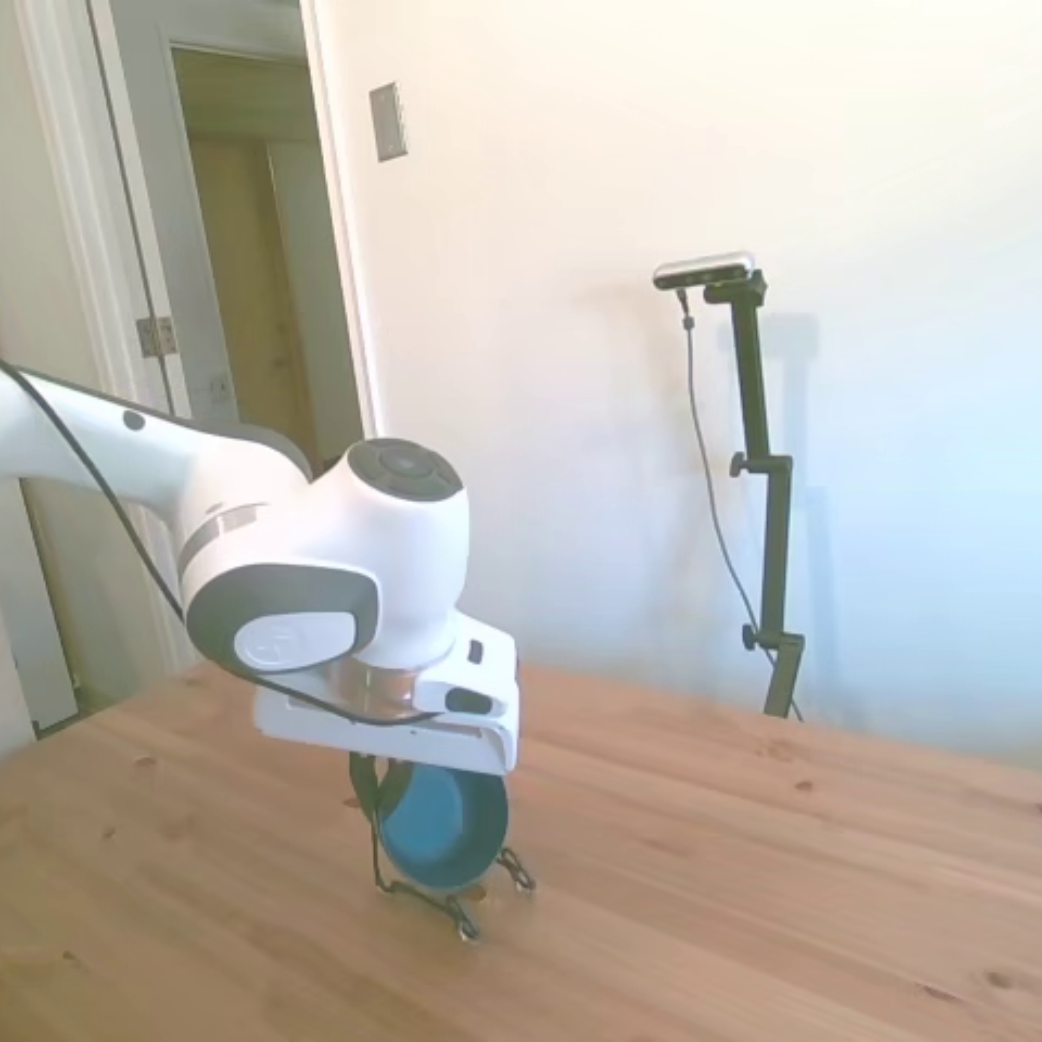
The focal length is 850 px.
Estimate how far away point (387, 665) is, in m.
0.539
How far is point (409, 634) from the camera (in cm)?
52.9
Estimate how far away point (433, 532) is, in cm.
48.7
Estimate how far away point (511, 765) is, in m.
0.614
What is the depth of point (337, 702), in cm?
60.9
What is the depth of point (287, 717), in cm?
62.2
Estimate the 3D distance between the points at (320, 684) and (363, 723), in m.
0.046
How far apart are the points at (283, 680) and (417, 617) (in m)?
0.136
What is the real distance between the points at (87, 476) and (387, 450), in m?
0.185
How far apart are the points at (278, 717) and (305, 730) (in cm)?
2.2
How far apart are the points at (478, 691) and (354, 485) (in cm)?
17.2
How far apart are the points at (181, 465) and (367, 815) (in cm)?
32.8
